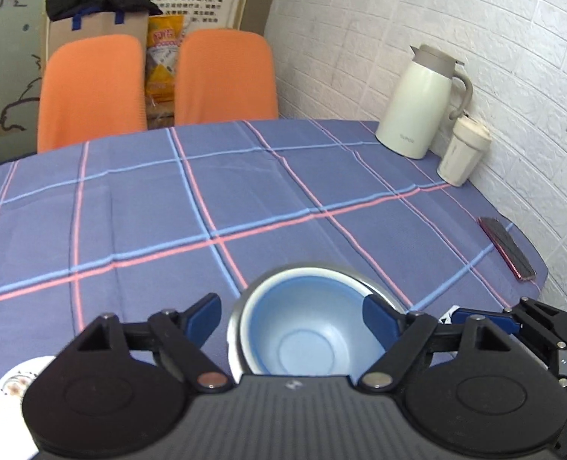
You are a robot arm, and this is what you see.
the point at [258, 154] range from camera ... 42.4cm.
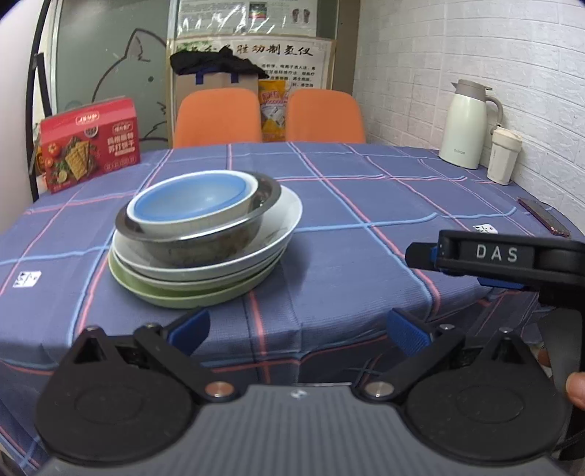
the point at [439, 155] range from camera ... 69.9cm.
